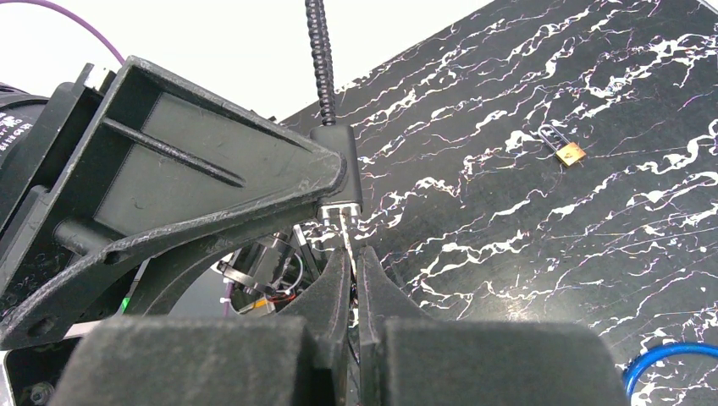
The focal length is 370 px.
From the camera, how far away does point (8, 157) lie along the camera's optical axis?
0.130 metres

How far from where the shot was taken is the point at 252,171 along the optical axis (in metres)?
0.128

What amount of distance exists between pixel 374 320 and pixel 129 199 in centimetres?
10.1

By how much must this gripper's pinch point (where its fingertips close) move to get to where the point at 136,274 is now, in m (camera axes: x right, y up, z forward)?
(-0.100, -0.012, 0.018)

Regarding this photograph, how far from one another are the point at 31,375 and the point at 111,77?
0.397 feet

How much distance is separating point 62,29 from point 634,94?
778 millimetres

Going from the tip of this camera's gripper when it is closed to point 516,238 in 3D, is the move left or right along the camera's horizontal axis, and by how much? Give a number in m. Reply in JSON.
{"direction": "right", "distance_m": 0.216}

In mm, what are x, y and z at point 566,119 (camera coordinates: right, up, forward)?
(307, 129, 539)

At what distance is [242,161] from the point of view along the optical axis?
12.8 centimetres

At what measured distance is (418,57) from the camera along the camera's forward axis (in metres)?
0.648

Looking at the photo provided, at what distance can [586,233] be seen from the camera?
0.478 meters

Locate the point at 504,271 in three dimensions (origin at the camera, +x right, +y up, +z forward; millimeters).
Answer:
(193, -87, 488)

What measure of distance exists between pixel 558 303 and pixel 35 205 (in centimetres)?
50.7

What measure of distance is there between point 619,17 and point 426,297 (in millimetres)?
538

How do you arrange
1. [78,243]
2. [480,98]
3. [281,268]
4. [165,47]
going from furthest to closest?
[480,98] → [165,47] → [281,268] → [78,243]

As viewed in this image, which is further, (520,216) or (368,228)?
(368,228)

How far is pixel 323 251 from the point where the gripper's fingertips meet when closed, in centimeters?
42.1

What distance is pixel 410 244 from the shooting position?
0.534m

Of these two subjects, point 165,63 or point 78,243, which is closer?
point 78,243

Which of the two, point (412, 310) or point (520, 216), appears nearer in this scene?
point (412, 310)

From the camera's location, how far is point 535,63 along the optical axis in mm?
585

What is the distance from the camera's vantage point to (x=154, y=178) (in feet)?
0.421

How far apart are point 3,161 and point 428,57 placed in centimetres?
62.1

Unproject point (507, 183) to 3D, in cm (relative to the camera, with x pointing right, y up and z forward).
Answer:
(21.4, 3.4, 52.9)

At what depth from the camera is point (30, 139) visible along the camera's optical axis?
0.122 metres

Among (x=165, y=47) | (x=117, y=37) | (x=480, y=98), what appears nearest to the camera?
(x=117, y=37)

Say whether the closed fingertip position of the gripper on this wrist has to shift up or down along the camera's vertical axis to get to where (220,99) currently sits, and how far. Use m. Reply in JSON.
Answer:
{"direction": "up", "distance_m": 0.056}
